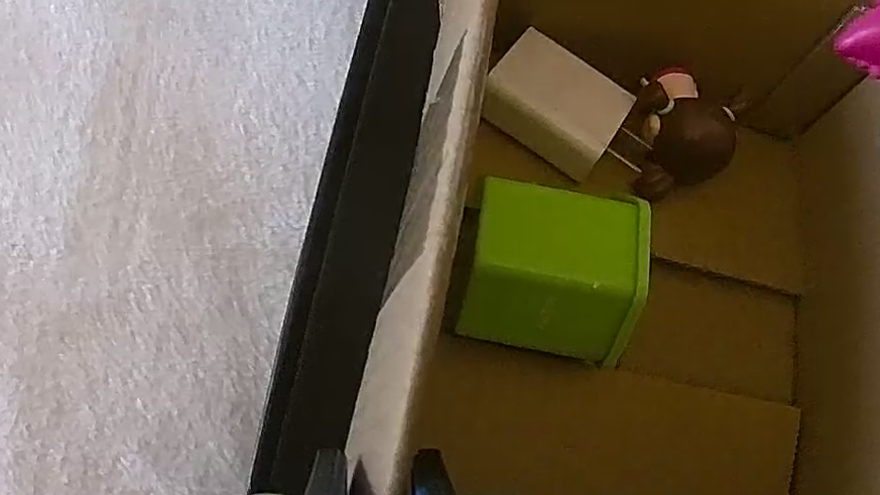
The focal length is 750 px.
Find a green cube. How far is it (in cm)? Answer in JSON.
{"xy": [549, 270], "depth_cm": 19.4}
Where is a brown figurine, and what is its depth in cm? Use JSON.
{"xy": [685, 134], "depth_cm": 23.6}
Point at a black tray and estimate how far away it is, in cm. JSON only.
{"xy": [353, 99], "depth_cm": 24.0}
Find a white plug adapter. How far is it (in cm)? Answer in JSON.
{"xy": [559, 104], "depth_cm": 23.7}
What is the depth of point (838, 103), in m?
0.23
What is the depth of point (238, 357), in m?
0.23
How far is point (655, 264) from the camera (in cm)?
24.5
